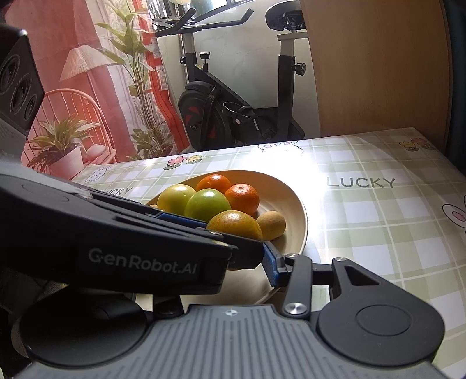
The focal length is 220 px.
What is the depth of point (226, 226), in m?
0.129
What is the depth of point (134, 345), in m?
0.039
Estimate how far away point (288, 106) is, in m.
0.824
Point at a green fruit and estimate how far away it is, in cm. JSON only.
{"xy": [207, 203], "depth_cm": 18.8}
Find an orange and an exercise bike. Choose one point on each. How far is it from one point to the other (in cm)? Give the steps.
Orange: at (241, 196), depth ≈ 20.9 cm
Exercise bike: at (204, 120), depth ≈ 115.0 cm
Gap across the image ≈ 42.8 cm
Depth gap = 115.0 - 20.9 = 94.1 cm
Distance = √(gap across the image² + depth gap²) = √(42.8² + 94.1²) = 103.4 cm
